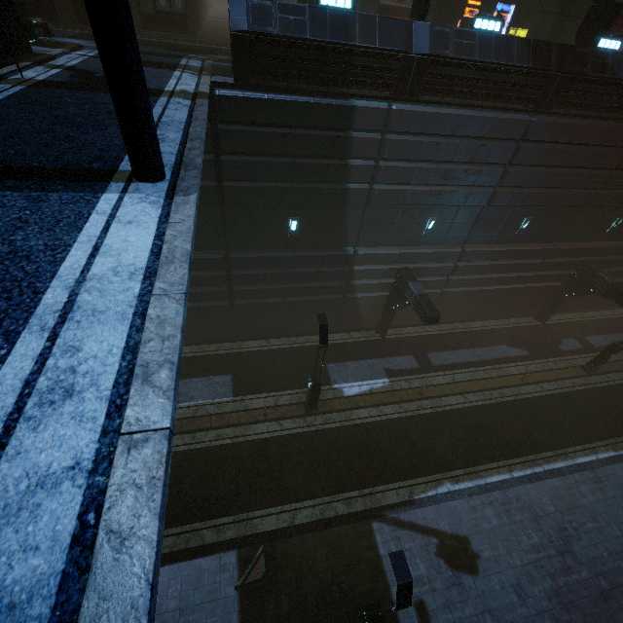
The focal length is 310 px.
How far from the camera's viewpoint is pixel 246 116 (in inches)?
399

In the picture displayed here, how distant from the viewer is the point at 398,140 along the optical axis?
38.2 ft

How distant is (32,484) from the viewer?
5.37ft

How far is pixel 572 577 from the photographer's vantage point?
1158cm

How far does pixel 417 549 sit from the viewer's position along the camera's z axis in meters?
11.7

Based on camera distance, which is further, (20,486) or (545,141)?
(545,141)

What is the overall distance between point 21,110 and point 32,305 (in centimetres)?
588

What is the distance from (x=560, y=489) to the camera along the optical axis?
13836 millimetres

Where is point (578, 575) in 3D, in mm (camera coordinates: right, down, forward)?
(9985, 9876, 11641)

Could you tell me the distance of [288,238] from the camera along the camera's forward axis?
1391cm

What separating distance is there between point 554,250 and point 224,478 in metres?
20.9

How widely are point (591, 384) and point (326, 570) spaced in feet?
59.7

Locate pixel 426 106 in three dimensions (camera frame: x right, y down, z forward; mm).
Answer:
(4192, -7447, 11320)

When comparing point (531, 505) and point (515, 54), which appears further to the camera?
point (531, 505)

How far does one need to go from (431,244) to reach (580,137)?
7.06 metres

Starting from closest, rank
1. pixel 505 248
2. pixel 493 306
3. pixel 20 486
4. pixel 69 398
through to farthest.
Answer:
pixel 20 486
pixel 69 398
pixel 505 248
pixel 493 306

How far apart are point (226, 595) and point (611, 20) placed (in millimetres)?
27390

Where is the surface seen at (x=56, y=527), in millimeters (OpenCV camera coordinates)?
(-1259, 1067, 1541)

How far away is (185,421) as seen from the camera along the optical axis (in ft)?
46.5

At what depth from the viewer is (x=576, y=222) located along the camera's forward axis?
16797 millimetres

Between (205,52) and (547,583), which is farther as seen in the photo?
(205,52)

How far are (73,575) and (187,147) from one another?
18.6ft

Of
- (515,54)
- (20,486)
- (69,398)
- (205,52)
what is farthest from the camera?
(205,52)
